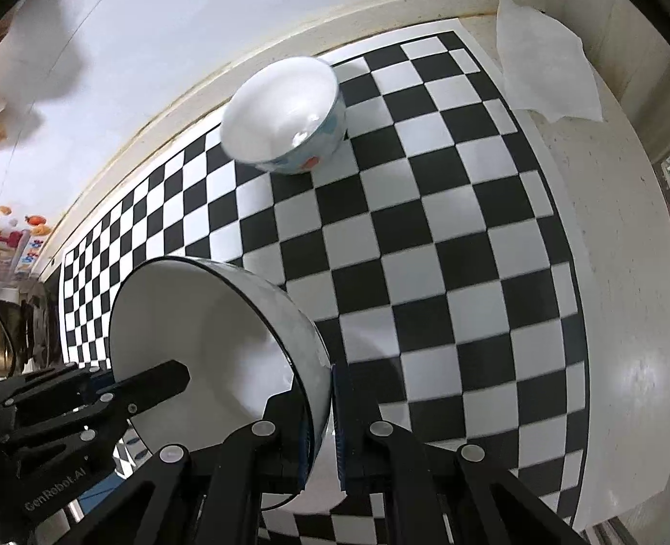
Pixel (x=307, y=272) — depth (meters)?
0.254 meters.
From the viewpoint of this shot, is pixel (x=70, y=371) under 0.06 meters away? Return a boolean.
False
